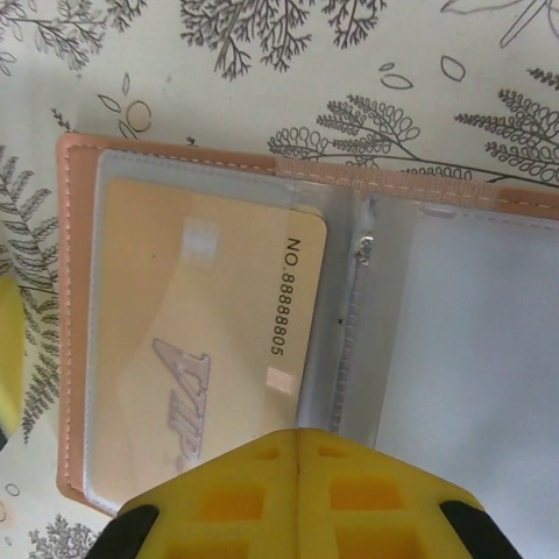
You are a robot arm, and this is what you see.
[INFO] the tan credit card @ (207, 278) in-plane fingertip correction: Left by 0.02m, up by 0.03m
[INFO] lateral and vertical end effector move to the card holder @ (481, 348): Right by 0.04m, up by 0.02m
